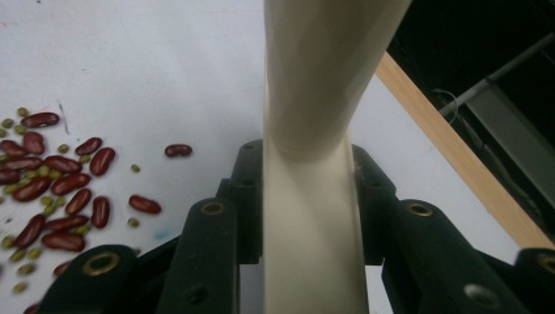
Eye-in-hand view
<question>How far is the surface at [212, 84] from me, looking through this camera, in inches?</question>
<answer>8.5</answer>
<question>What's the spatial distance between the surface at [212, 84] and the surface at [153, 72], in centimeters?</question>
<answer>4.2</answer>
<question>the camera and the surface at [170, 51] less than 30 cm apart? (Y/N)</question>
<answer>Y</answer>
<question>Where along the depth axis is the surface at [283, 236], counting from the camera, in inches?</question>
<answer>3.1</answer>
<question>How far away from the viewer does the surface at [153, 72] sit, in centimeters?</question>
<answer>19.9</answer>
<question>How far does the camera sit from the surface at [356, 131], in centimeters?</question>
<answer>25.5</answer>
